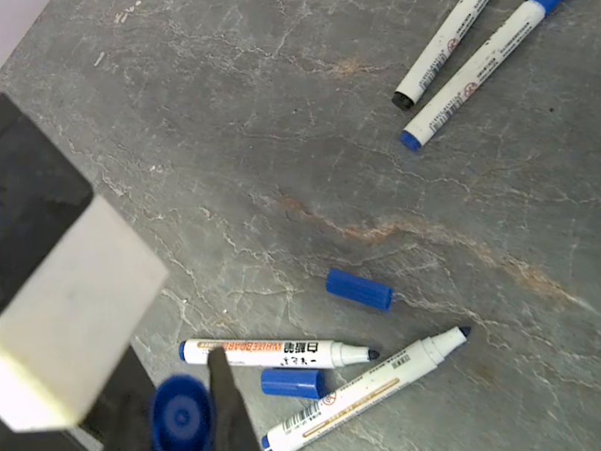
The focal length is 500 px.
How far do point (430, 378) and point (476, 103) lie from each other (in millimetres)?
147

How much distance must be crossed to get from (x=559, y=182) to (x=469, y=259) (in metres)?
0.057

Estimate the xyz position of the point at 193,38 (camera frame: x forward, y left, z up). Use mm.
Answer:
(431, 95, 159)

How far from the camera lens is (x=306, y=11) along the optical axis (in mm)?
390

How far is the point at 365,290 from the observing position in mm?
310

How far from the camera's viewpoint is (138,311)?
8.8 cm

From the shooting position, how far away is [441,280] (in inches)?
12.14

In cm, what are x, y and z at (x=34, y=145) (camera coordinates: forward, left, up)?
(7.8, 4.5, 1.2)

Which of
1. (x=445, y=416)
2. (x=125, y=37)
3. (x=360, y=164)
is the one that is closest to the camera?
(x=445, y=416)

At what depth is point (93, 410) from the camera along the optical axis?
0.145 meters

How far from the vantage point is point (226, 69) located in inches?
16.01

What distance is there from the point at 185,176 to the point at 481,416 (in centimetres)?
23.3

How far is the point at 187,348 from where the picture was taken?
344mm

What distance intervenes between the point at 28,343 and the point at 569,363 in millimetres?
263

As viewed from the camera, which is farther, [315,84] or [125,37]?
[125,37]

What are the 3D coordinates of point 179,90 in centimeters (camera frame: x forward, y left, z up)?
(42.1, 10.4, 11.0)

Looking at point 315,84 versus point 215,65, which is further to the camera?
point 215,65

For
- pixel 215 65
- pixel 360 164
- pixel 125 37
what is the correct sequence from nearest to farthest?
pixel 360 164
pixel 215 65
pixel 125 37

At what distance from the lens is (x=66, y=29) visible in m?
0.517

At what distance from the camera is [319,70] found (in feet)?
1.216

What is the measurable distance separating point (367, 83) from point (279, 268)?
131 mm

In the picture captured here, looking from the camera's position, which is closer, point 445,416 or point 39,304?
point 39,304

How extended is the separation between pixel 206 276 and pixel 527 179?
0.656 ft
